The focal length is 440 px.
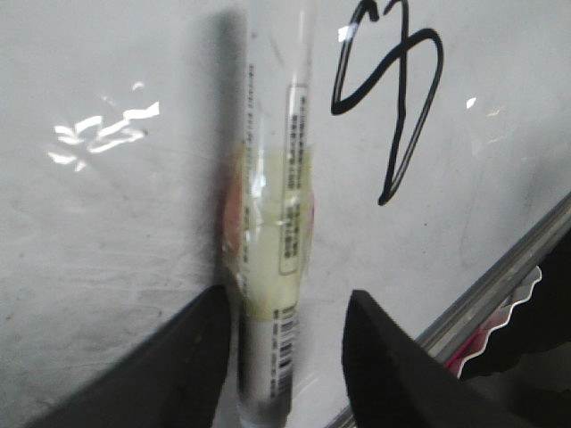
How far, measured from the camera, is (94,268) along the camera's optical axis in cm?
10.8

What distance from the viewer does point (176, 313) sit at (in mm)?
123

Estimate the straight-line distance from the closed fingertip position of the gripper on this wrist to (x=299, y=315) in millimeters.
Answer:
35

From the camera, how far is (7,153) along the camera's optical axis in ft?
0.30

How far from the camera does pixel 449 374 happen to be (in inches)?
3.04

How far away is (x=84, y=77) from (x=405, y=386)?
90 millimetres

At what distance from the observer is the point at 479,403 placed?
0.224 feet

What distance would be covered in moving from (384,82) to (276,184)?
0.07 meters

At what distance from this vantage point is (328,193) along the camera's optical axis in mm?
148

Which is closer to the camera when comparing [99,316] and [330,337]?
[99,316]

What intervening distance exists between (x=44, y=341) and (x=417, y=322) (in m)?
0.15

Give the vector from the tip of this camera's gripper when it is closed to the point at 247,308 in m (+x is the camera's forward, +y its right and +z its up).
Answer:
(-0.006, -0.009, 0.005)

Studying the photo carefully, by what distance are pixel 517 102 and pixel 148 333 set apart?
0.622ft

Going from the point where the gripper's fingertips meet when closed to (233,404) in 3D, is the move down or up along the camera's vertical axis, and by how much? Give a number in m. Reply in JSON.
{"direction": "down", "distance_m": 0.033}

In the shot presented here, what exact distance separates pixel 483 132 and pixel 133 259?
15.8 cm

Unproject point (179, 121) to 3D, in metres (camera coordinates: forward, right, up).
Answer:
(0.113, -0.027, 0.019)

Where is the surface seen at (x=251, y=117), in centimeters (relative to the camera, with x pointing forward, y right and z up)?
(10.4, -0.8, 1.9)

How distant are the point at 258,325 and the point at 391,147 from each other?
0.09 meters

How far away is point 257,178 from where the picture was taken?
0.341ft

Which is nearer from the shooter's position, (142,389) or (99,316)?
(142,389)

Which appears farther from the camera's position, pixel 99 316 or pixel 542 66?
pixel 542 66

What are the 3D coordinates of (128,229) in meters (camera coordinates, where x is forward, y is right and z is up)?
(0.111, -0.040, -0.008)

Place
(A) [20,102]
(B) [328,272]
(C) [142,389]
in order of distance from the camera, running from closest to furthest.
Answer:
(C) [142,389]
(A) [20,102]
(B) [328,272]

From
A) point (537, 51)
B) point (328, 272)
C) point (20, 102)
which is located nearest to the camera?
point (20, 102)

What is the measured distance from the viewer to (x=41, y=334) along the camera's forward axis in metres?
0.10

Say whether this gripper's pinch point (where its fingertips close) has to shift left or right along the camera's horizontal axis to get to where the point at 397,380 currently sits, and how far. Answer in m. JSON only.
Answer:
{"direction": "right", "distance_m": 0.019}

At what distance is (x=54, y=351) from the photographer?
4.18 inches
